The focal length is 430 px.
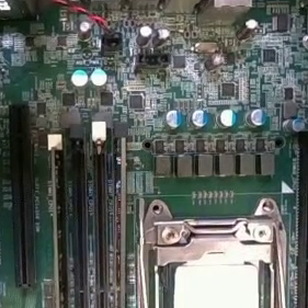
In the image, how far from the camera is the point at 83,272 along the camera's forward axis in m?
0.211

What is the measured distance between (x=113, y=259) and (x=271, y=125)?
4.10 inches

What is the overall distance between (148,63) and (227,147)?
0.190ft

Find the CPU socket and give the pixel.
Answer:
[216, 296]

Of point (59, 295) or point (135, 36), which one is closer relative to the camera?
point (59, 295)

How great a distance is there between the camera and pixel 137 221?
21.8 centimetres

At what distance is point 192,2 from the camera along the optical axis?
20.8 centimetres

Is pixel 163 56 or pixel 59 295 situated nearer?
pixel 59 295

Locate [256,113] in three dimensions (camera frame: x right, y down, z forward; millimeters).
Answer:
(48, -19, 221)

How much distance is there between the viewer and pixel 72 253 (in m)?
0.210

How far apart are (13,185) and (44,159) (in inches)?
0.80

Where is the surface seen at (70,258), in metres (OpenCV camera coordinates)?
(-0.041, 0.052, 0.209)

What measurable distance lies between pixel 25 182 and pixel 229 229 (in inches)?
4.13

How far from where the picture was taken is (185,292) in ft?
0.708

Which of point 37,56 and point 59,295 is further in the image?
point 37,56

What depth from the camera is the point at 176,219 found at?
0.220 m

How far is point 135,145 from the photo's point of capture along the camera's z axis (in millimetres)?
219

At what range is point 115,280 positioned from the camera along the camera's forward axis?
214 millimetres
